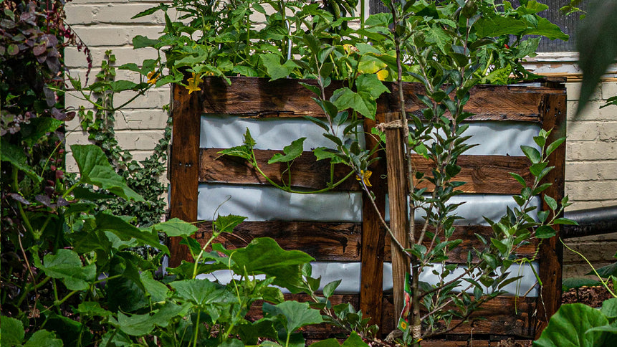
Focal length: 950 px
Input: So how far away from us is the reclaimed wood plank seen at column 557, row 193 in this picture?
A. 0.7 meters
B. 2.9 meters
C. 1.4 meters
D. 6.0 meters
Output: B. 2.9 meters
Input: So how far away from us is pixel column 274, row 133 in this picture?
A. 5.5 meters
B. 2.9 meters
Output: B. 2.9 meters
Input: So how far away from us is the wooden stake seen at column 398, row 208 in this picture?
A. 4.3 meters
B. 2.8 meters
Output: B. 2.8 meters
